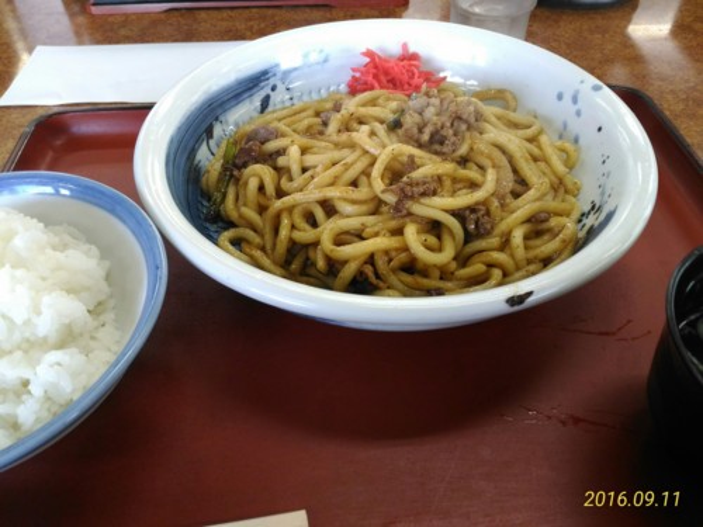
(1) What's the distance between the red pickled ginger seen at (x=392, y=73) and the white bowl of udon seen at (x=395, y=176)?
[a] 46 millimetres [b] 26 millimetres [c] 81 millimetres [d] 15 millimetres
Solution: [c] 81 millimetres
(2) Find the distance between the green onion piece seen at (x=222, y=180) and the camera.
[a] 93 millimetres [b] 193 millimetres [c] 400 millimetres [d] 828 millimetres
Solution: [c] 400 millimetres
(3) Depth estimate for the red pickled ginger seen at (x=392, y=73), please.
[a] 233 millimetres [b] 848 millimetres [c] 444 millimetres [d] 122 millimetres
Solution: [c] 444 millimetres
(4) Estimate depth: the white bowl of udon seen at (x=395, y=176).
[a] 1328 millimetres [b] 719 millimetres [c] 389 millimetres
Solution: [c] 389 millimetres
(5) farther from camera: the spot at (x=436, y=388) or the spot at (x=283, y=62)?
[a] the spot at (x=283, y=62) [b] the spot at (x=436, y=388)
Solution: [a] the spot at (x=283, y=62)
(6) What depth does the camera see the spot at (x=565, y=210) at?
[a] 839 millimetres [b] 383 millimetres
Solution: [b] 383 millimetres
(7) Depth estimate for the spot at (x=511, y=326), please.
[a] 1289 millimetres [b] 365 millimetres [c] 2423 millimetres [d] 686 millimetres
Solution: [b] 365 millimetres
